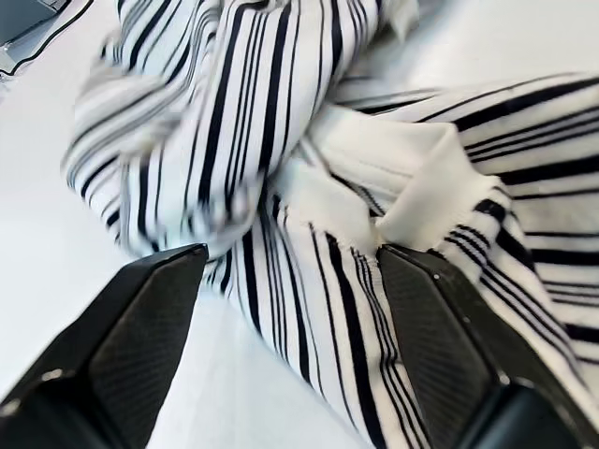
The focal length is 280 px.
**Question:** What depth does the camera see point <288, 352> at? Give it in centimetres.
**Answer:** 10cm

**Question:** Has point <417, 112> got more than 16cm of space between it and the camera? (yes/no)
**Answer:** no

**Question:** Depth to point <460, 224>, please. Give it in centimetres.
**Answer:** 9cm

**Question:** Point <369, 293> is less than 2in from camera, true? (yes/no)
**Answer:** no

